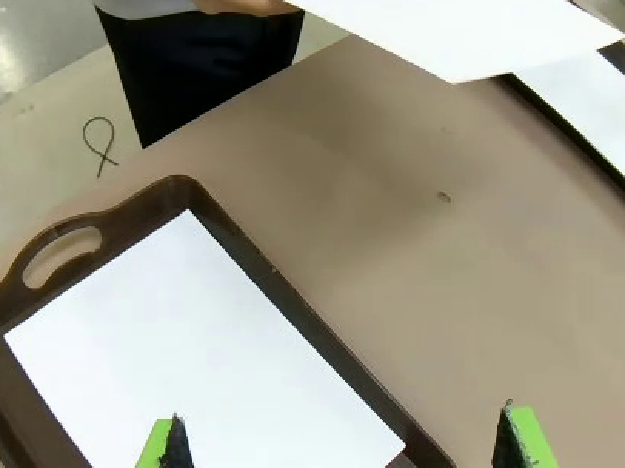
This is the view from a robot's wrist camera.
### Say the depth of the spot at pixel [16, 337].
About 0.435 m.

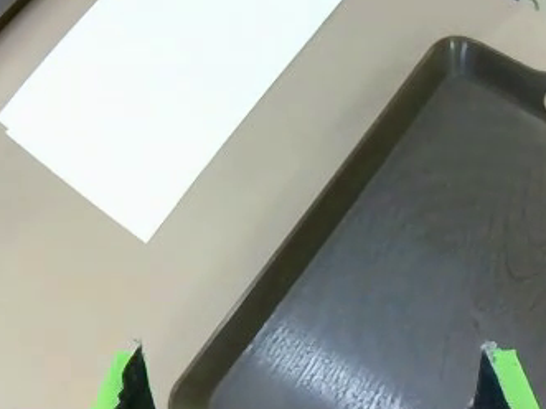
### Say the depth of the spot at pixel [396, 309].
About 0.423 m.

